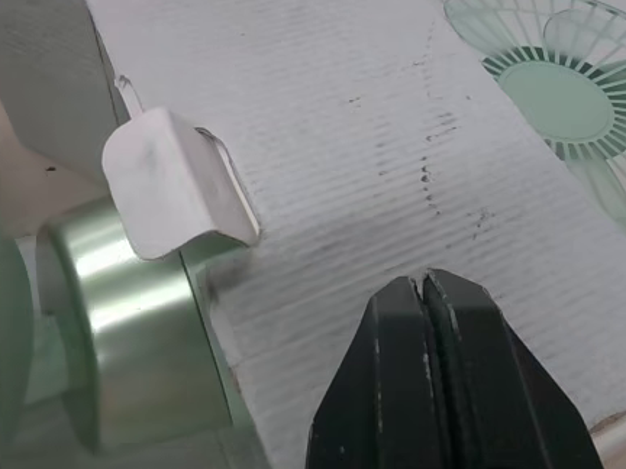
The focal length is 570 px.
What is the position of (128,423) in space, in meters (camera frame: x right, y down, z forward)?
(-0.040, 0.041, 0.127)

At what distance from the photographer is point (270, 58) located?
13.2 cm

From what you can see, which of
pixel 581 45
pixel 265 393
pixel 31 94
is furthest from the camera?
pixel 31 94

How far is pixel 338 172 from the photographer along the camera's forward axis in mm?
115

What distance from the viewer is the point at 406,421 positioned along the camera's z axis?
0.201 ft

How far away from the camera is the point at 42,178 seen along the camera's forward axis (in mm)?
212

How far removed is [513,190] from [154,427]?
0.309 ft

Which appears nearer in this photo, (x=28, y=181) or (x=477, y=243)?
(x=477, y=243)

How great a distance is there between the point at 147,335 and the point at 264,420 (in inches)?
1.67

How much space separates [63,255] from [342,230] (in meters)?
0.06

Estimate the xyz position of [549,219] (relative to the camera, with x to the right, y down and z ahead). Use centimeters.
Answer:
(4.8, -0.3, 11.1)

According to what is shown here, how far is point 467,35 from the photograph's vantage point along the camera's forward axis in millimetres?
157

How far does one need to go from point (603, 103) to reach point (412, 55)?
54mm

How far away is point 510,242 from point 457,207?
0.041 feet

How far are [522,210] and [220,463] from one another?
105 millimetres

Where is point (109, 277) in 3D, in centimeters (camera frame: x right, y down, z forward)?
(-4.1, 0.9, 12.1)

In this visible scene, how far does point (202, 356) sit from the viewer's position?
0.12 metres

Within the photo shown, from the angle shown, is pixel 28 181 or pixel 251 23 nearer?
pixel 251 23

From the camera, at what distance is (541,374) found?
6.9 cm

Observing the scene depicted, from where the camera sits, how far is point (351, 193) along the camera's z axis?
0.11m

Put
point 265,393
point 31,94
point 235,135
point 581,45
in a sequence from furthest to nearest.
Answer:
1. point 31,94
2. point 581,45
3. point 235,135
4. point 265,393

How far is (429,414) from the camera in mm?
62
